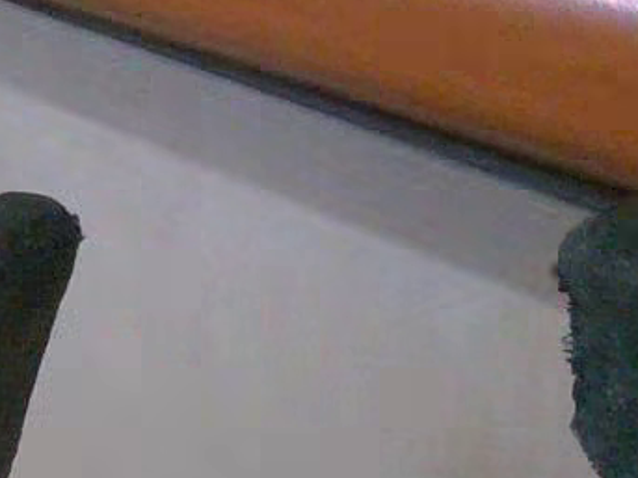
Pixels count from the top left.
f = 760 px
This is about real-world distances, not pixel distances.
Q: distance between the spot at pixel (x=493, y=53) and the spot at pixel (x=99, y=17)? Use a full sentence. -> A straight line from the spot at pixel (x=493, y=53) to the spot at pixel (x=99, y=17) would be 12 cm long.
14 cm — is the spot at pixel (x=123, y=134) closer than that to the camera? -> no
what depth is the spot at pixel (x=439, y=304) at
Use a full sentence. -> The spot at pixel (x=439, y=304) appears at a camera distance of 21 cm.
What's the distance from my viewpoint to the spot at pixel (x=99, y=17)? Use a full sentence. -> The spot at pixel (x=99, y=17) is at a depth of 20 cm.
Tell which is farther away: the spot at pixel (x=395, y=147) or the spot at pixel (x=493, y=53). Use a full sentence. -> From the camera's viewpoint, the farther of the spot at pixel (x=395, y=147) and the spot at pixel (x=493, y=53) is the spot at pixel (x=395, y=147).
